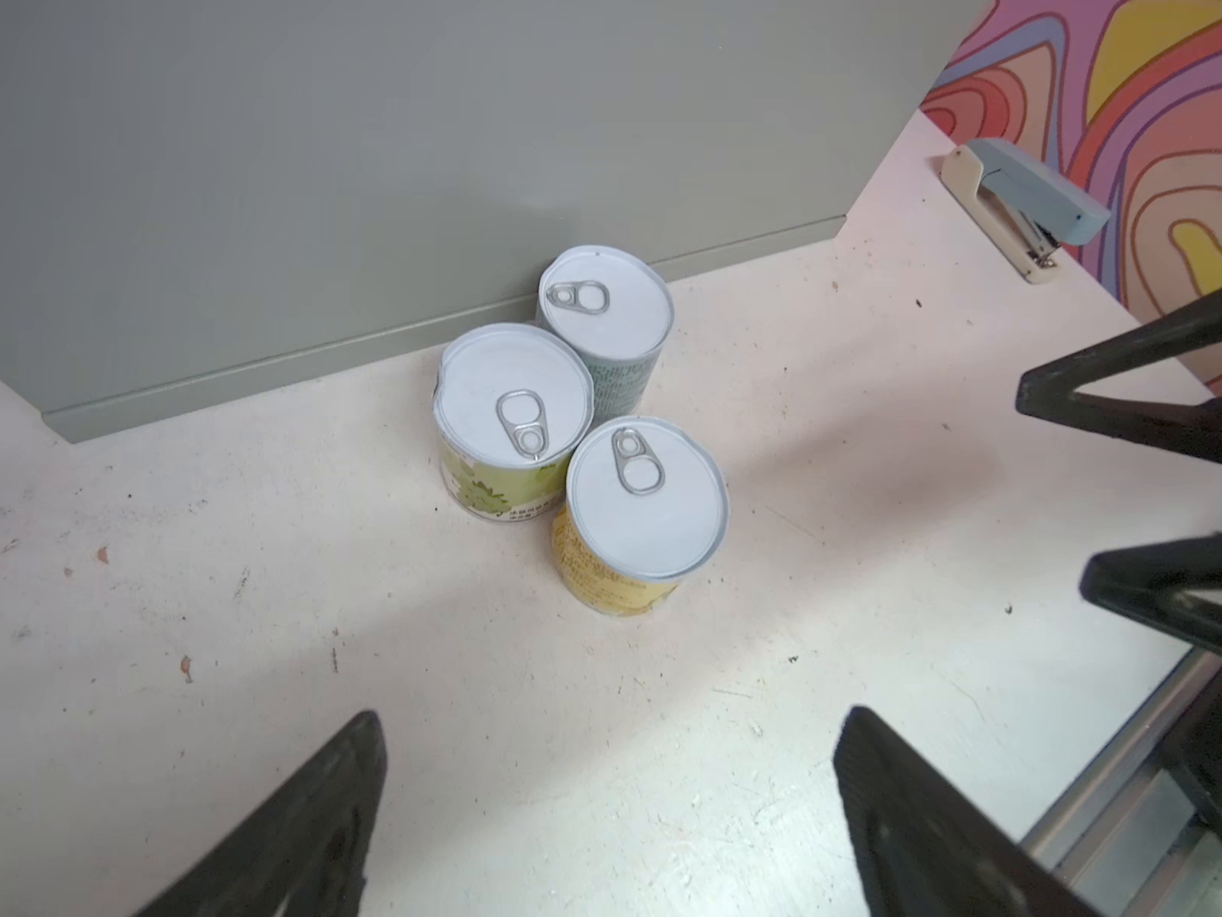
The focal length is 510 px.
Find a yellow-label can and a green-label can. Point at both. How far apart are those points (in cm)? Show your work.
Yellow-label can: at (638, 526), depth: about 22.2 cm
Green-label can: at (511, 399), depth: about 23.7 cm
Gap in the image plane: about 7.8 cm
Depth gap = 23.7 - 22.2 = 1.5 cm
Total distance = sqrt(gap in the image plane^2 + depth gap^2) = sqrt(7.8^2 + 1.5^2) = 7.9 cm
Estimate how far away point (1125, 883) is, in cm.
25.6
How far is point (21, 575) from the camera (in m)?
0.216
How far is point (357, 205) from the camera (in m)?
0.222
